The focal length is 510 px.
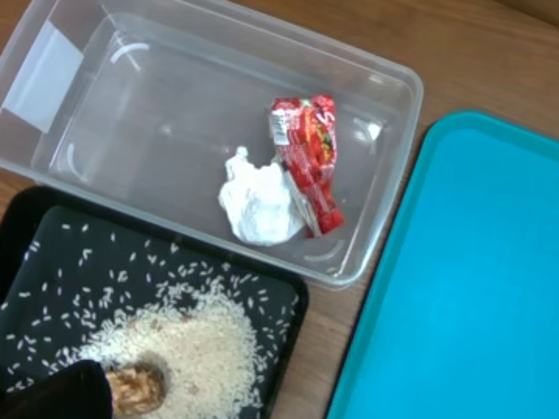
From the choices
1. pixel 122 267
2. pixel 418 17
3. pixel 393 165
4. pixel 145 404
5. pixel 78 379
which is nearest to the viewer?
pixel 78 379

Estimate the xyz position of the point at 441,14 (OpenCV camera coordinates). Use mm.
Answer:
(173, -208, 520)

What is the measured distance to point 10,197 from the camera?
507 mm

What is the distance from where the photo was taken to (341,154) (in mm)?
493

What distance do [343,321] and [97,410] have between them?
38.9 cm

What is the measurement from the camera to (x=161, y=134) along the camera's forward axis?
506 millimetres

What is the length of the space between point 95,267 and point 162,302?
0.228 feet

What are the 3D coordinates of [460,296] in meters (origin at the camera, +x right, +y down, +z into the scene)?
(0.173, 0.084, 0.465)

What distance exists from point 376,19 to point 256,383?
0.382 meters

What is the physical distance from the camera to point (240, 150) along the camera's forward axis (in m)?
0.478

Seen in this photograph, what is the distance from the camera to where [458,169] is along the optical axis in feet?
1.600

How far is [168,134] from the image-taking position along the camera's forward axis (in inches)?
19.90

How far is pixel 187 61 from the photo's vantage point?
0.518 meters

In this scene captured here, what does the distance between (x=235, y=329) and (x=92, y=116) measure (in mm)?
244

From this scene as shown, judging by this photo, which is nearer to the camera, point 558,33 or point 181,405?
point 181,405

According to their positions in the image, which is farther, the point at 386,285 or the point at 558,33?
the point at 558,33

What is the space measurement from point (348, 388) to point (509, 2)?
43.2 cm

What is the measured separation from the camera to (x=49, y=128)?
0.489 metres

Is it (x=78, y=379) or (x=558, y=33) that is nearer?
(x=78, y=379)

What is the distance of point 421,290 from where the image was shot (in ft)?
1.538

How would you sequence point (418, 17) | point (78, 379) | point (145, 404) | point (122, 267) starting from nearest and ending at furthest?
1. point (78, 379)
2. point (145, 404)
3. point (122, 267)
4. point (418, 17)

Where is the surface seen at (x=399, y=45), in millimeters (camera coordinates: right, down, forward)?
(126, -171, 516)

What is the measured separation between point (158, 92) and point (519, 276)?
1.296ft
